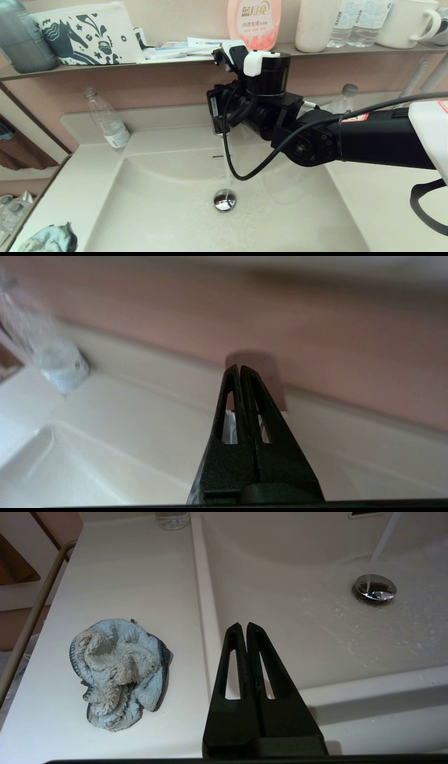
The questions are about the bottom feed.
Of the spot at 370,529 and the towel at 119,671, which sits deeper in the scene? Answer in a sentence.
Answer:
Comparing the towel at 119,671 and the spot at 370,529, the more distant object is the spot at 370,529.
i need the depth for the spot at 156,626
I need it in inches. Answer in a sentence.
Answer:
Along the camera's viewing axis, the spot at 156,626 is 12.4in out.
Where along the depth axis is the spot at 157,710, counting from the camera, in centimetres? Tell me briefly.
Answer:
Measured from the camera, the spot at 157,710 is 24.0cm away.
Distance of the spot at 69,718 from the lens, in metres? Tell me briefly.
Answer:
Measured from the camera, the spot at 69,718 is 0.238m away.
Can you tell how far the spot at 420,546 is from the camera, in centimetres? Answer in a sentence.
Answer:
The estimated depth of the spot at 420,546 from the camera is 42.7cm.
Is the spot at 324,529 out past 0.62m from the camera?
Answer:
No.
